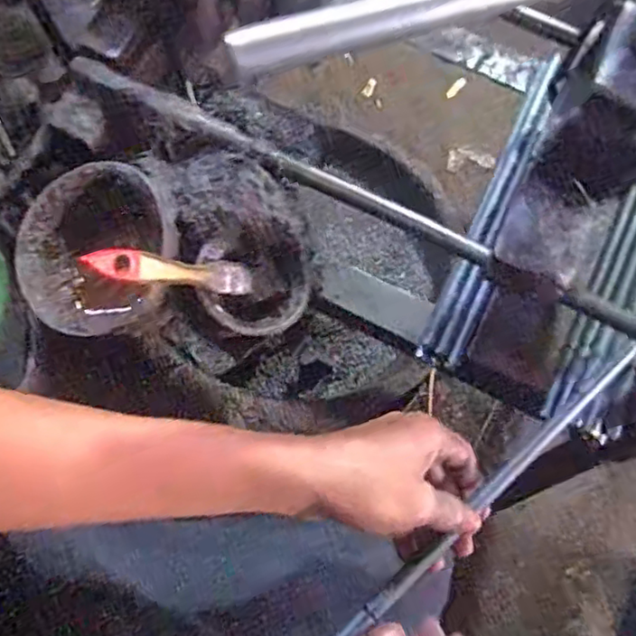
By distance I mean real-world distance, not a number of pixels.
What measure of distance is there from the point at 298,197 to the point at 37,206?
0.20 m

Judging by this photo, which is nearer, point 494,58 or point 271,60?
point 271,60

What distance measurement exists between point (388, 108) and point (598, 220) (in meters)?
0.85

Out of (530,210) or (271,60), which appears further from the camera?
(530,210)

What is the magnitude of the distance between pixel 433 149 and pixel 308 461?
109.9 centimetres

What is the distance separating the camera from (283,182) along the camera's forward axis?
17.86 inches

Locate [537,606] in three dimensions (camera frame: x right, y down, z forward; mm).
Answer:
(375, 494, 1064)

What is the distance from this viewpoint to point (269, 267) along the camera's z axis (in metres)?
0.49

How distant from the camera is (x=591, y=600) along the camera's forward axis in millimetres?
1046

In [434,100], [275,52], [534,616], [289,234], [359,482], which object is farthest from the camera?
[434,100]

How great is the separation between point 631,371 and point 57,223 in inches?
17.44

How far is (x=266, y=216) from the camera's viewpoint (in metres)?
0.46

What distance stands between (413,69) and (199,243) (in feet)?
3.07

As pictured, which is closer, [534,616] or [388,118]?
[534,616]

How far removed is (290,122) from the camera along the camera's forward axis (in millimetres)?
589

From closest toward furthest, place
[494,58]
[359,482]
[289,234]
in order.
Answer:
[359,482]
[289,234]
[494,58]

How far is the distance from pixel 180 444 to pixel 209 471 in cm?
2.1

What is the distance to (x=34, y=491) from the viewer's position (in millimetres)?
320

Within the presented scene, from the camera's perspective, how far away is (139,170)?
46.3 centimetres

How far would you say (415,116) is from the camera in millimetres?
1292

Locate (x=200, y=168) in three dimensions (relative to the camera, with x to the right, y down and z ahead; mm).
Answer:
(-88, -111, 463)

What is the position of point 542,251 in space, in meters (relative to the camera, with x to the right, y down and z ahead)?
(0.151, -0.045, 0.419)

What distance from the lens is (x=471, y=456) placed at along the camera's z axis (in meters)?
0.41
